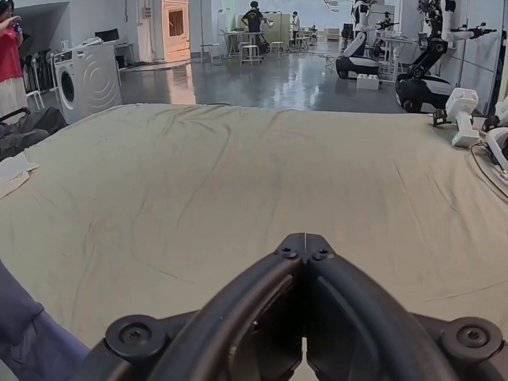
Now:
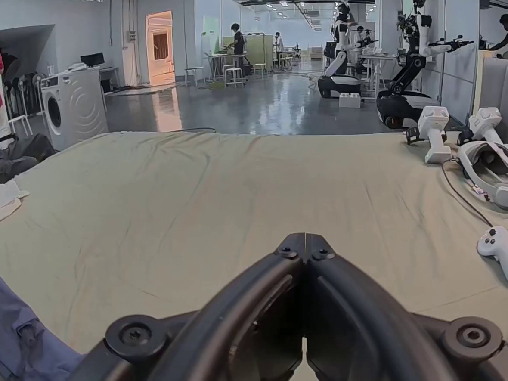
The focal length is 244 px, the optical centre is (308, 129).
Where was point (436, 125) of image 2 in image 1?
[465, 108]
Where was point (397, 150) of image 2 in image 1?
[424, 132]
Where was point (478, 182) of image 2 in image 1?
[507, 168]
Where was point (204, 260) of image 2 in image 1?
[228, 237]
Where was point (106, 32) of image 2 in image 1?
[122, 9]
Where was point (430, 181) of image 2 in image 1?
[459, 165]
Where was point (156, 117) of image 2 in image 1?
[170, 93]
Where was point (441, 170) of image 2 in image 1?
[470, 154]
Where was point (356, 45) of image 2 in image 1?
[376, 27]
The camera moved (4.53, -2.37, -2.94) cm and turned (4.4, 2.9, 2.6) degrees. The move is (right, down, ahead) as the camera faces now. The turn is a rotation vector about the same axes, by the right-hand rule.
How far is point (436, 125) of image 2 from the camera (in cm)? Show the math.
Match in image 1: (465, 108)
Lens distortion: too large to triangulate
Depth ≈ 76.6 cm
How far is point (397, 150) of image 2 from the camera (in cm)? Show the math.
Match in image 1: (424, 132)
Lens distortion: too large to triangulate
Depth ≈ 84.8 cm
